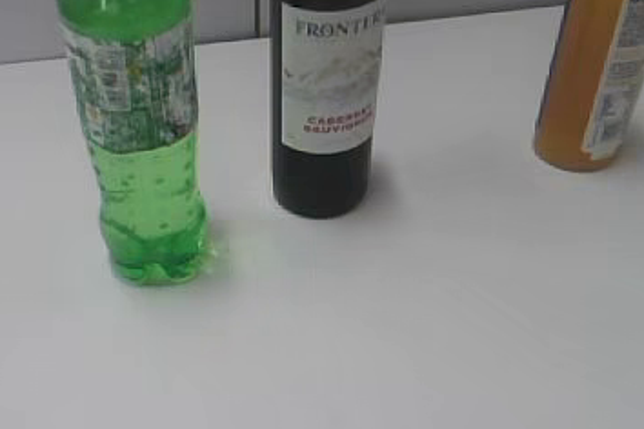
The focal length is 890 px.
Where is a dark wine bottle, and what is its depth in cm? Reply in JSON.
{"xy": [324, 73], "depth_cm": 46.4}
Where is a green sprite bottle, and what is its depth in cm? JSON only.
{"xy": [133, 102], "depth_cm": 41.8}
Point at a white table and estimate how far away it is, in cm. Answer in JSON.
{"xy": [221, 420], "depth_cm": 44.3}
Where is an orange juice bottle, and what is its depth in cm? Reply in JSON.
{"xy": [606, 46], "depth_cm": 49.4}
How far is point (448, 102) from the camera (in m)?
0.629
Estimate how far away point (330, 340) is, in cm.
47.7
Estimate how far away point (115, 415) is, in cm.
44.8
